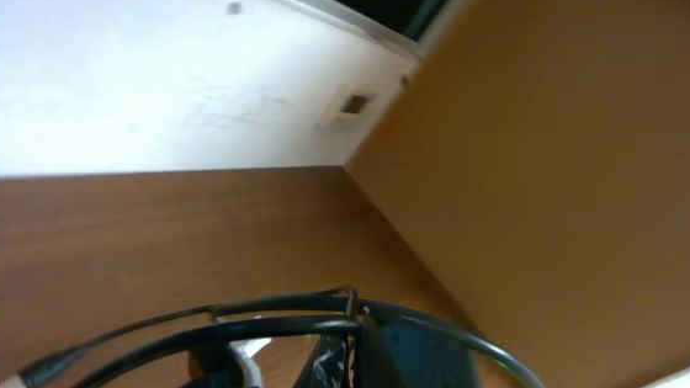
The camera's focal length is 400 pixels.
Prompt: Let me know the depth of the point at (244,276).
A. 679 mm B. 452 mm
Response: A.

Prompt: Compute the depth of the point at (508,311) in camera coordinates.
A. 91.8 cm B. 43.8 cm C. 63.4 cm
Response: A.

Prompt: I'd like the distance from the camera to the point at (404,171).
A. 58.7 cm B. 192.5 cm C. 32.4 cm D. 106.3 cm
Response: D.

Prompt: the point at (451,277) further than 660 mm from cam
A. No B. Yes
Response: B.

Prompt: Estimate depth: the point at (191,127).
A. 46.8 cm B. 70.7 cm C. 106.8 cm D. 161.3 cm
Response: B.

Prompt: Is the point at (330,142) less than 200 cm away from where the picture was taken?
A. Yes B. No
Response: A.

